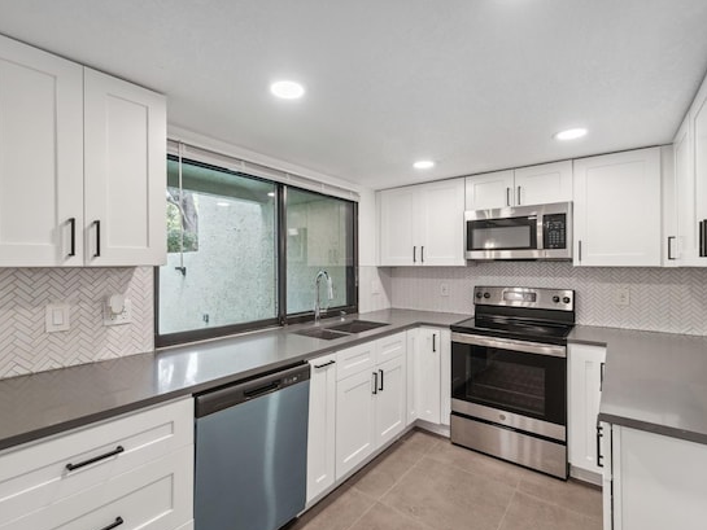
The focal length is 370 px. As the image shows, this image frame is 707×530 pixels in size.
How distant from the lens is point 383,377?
2587mm

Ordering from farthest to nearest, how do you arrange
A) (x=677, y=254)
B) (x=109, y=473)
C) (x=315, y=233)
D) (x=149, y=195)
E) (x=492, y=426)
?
(x=315, y=233), (x=492, y=426), (x=677, y=254), (x=149, y=195), (x=109, y=473)

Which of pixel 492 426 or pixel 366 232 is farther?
pixel 366 232

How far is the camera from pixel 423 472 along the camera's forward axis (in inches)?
96.8

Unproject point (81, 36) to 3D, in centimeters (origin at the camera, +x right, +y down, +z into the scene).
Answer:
(-93, -78, 124)

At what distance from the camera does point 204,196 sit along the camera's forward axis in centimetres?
229

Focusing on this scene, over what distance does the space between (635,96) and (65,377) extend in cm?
274

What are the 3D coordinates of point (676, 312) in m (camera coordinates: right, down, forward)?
(2.17, 0.32, 2.50)

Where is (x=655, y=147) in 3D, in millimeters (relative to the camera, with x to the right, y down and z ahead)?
(1920, -752, 2362)

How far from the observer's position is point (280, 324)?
2.73 m

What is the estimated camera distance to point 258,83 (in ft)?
5.08

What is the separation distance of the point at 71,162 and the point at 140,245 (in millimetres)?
398

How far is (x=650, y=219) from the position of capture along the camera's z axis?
239 centimetres

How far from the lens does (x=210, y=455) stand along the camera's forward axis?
1.52 metres

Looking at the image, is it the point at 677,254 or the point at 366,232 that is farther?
the point at 366,232

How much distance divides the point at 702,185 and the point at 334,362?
1.92m

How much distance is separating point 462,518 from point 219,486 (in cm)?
133

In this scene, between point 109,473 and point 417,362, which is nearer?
point 109,473

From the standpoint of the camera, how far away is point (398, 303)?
154 inches

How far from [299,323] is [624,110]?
2.39 meters

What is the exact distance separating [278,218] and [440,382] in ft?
5.85

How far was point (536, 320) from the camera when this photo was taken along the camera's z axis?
294 cm

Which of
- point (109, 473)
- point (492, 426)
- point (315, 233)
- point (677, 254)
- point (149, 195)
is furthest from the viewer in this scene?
point (315, 233)
